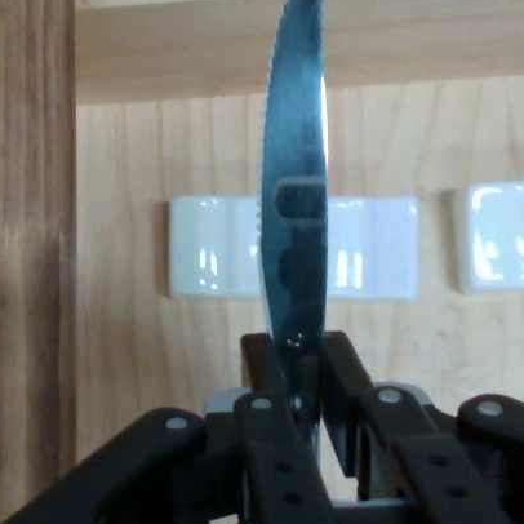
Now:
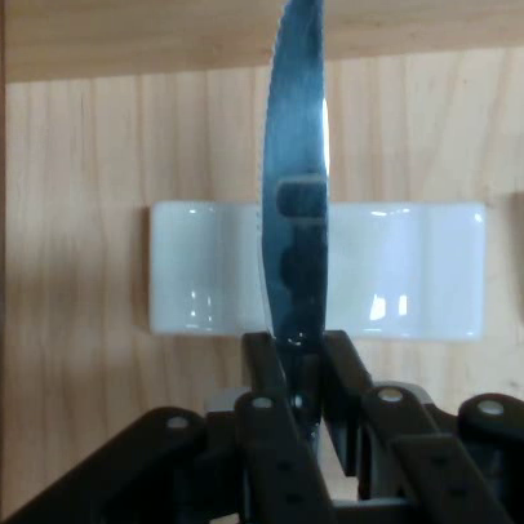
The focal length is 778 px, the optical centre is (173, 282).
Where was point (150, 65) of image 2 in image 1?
[169, 94]
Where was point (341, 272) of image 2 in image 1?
hidden
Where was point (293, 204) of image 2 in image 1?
moved
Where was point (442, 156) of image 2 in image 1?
[389, 163]
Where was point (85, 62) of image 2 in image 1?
[120, 92]
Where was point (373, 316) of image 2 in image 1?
[338, 283]
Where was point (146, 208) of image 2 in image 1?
[166, 202]
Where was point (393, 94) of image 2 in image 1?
[353, 117]
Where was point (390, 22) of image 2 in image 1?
[348, 64]
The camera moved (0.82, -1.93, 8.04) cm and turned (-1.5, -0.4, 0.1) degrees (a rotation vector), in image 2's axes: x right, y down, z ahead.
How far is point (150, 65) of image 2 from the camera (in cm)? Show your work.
In image 1: (169, 94)
Lens distortion: small
With the camera's turn undone = (169, 94) rotated by (1.5, 0.4, -0.1) degrees = (174, 72)
Shift in x = 174 - 150 = 24 px
Pixels from centre = 174 - 173 = 1 px
Depth = (focal length · move right - pixels from centre · move ahead) / shift = (778 · 0.82 - 1 · 8.04) / 24 = (637.96 - 8.04) / 24 = 629.92 / 24 = 26.2 cm
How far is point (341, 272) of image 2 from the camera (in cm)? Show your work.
In image 1: hidden, so can't triangulate
Estimated depth ≈ 24.1 cm
